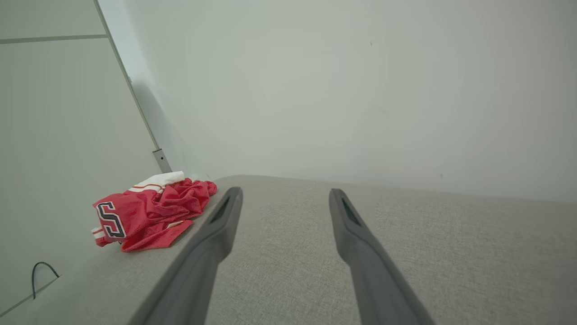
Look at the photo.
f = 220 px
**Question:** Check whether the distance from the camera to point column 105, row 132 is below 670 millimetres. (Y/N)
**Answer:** N

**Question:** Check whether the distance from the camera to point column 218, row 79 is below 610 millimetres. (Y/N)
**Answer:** N

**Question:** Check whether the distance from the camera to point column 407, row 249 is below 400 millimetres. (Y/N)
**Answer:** Y

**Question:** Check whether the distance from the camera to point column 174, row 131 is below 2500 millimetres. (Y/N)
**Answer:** Y

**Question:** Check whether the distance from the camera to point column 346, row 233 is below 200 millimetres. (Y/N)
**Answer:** Y

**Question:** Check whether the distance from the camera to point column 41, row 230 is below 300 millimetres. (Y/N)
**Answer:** N

